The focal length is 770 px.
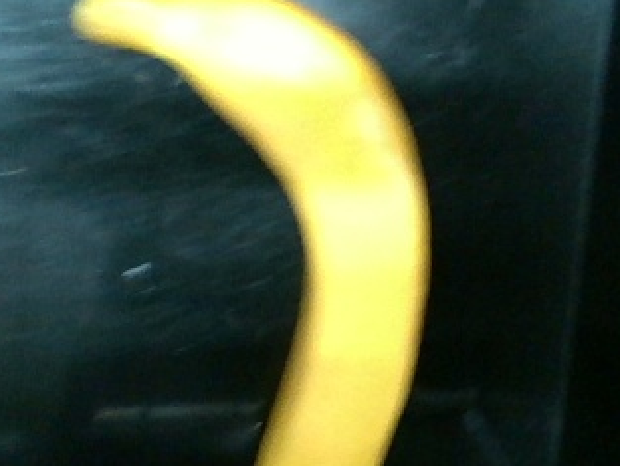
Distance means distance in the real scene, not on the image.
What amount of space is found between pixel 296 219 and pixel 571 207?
0.305 feet

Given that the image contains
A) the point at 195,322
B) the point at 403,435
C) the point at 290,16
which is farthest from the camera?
the point at 403,435

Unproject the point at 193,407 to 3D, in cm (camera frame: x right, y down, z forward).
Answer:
(-4.0, 5.9, 26.4)

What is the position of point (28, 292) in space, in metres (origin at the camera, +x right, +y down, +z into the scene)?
(-0.089, 0.019, 0.246)

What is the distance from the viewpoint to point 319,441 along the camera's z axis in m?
0.23

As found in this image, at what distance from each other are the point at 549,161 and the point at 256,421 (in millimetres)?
133

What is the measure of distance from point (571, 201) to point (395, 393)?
0.09 metres

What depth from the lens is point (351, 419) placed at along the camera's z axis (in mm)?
229

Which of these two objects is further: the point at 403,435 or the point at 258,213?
the point at 403,435

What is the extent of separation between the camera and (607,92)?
0.24 m

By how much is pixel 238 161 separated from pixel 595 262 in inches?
4.83

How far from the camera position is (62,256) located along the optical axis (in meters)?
0.24

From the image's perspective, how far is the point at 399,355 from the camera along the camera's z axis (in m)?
0.22

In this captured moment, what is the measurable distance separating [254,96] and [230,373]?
0.10m

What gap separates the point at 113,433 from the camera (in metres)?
0.26

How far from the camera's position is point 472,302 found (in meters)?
0.26

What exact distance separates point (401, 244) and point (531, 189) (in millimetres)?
65

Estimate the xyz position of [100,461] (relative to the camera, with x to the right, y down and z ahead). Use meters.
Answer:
(-0.072, 0.078, 0.266)

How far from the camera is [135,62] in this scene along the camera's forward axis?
22.8 centimetres

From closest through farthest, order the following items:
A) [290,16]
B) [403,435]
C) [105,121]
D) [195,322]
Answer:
[290,16]
[105,121]
[195,322]
[403,435]

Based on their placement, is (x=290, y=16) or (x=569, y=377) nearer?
(x=290, y=16)

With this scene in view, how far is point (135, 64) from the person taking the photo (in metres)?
0.23

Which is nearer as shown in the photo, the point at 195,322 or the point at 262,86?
the point at 262,86
